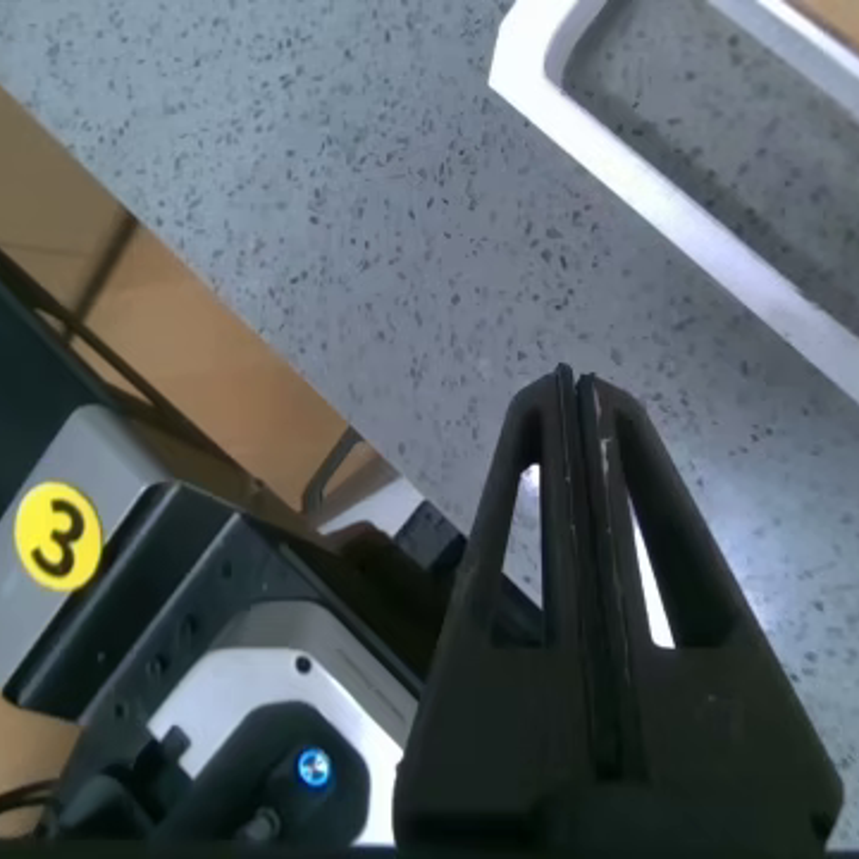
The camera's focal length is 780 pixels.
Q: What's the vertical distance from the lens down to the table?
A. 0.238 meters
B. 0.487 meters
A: A
